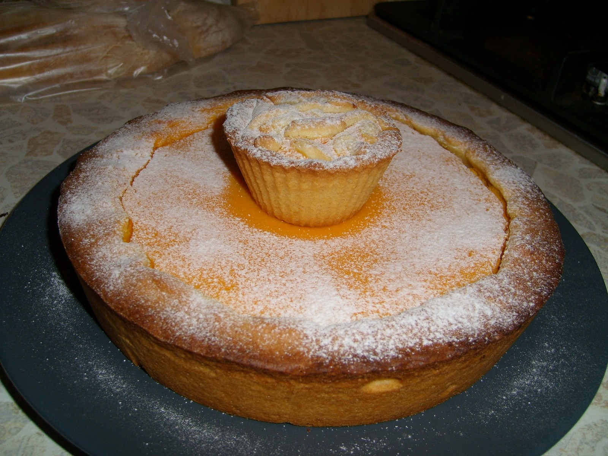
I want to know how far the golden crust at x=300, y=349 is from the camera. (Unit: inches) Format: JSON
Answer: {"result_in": 10.4}
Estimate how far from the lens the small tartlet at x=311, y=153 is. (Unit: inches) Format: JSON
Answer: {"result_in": 12.1}
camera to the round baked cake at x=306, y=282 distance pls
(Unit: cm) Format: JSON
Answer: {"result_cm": 29.5}
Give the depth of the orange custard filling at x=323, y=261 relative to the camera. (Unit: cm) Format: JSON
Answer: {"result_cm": 30.6}
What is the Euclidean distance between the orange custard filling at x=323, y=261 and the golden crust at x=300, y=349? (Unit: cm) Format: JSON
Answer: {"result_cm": 5.4}
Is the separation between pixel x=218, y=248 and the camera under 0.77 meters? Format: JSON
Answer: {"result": true}
